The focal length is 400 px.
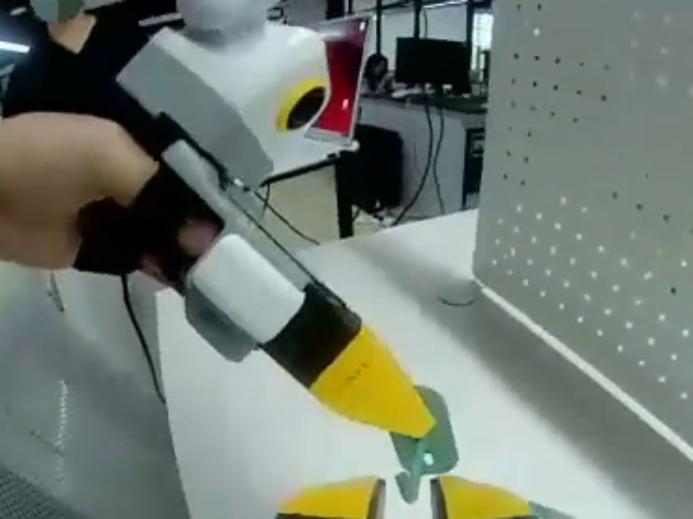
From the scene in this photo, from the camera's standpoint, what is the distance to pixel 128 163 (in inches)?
4.48

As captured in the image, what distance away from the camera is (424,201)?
2.62m

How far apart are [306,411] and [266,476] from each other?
0.239 ft

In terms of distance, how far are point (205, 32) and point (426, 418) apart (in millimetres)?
161

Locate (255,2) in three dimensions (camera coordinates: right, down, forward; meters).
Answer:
(-0.036, -0.093, 0.120)

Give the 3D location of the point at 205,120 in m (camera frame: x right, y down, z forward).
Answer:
(-0.048, -0.046, 0.121)

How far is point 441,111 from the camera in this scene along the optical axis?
2283mm

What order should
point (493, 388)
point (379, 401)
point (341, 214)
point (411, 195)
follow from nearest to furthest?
point (379, 401) → point (493, 388) → point (341, 214) → point (411, 195)

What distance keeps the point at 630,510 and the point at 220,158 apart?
0.35 m

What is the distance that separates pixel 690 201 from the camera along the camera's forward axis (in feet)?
0.67

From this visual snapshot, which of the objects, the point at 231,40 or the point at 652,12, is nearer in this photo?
the point at 231,40

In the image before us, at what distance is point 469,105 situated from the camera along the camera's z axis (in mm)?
2412

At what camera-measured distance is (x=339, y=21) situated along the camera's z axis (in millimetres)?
655

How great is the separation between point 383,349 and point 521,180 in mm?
315

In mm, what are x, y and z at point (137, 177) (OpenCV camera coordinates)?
(-68, -27, 113)

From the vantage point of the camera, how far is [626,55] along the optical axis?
0.720 feet

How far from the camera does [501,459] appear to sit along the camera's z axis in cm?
26.3

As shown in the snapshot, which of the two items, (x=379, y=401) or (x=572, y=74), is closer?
(x=379, y=401)

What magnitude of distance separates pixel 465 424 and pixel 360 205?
2.51m

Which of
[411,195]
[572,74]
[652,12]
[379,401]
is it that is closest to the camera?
[379,401]

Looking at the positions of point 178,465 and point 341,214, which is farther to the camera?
point 341,214

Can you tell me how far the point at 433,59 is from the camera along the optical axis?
2600 millimetres

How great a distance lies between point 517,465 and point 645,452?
0.12m
